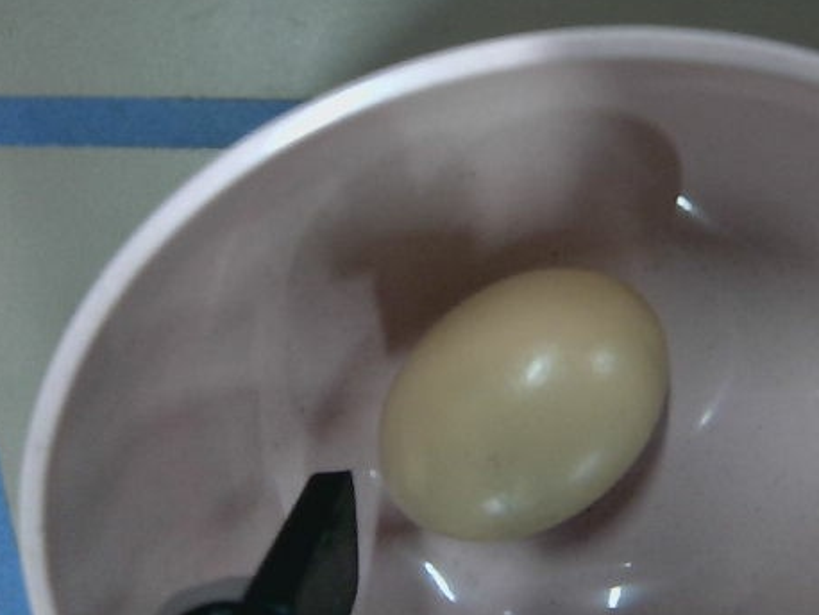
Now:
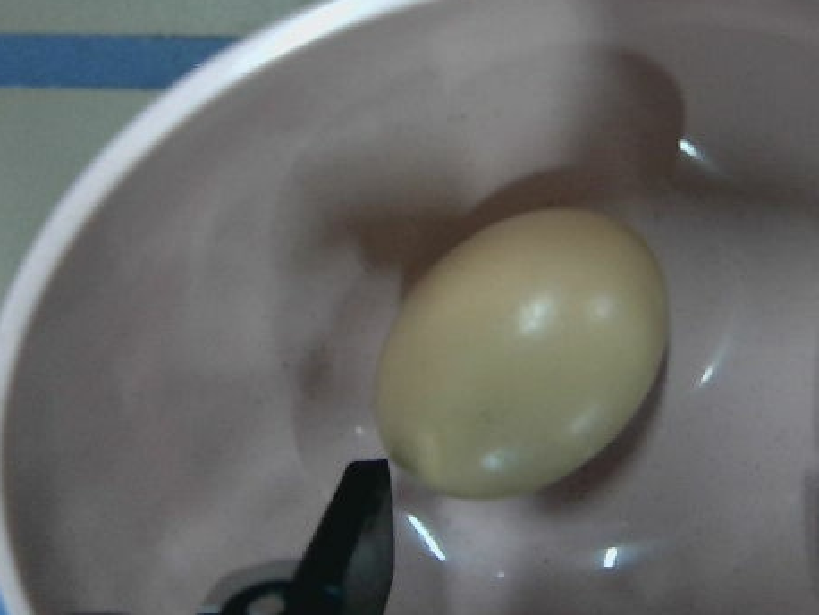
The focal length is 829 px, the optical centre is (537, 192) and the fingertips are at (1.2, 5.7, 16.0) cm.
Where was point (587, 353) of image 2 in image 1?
[588, 402]
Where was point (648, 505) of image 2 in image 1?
[651, 546]
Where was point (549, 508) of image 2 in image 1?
[555, 550]
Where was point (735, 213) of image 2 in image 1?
[733, 264]
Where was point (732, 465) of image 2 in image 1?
[733, 507]
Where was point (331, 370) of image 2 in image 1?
[344, 416]
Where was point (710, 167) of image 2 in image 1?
[707, 221]
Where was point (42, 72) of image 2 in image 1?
[77, 132]
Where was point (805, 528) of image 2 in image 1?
[806, 569]
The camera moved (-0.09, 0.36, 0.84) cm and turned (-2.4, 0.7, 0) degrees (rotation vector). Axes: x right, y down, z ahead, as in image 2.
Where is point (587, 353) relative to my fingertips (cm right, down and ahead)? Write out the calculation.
Match in image 1: (588, 402)
Lens distortion: small, but there's too little parallax to triangulate reliably
Estimated depth ~ 13.2 cm
Right of the camera = (x - centre x) * depth / focal length = (587 - 537) * 13.2 / 829 = 0.8 cm
Down from the camera = (y - centre y) * depth / focal length = (353 - 192) * 13.2 / 829 = 2.6 cm
Offset = (right, down, depth) - fingertips = (0.8, 2.6, 13.2) - (1.2, 5.7, 16.0) = (-0.4, -3.1, -2.8) cm
Would closing now pinch that exact spot? no
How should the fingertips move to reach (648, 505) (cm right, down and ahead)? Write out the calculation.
Match in image 1: (651, 546)
Lens distortion: small
Corrected for the turn = (651, 546) rotated by (2.4, -0.7, 0) degrees = (639, 505)
Parallax in x = 639 - 648 = -9 px, too small to triangulate
Estimated depth ~ 17.1 cm
Right of the camera = (x - centre x) * depth / focal length = (648 - 537) * 17.1 / 829 = 2.3 cm
Down from the camera = (y - centre y) * depth / focal length = (505 - 192) * 17.1 / 829 = 6.5 cm
Offset = (right, down, depth) - fingertips = (2.3, 6.5, 17.1) - (1.2, 5.7, 16.0) = (1.1, 0.8, 1.1) cm
Would closing now pinch that exact spot? maybe
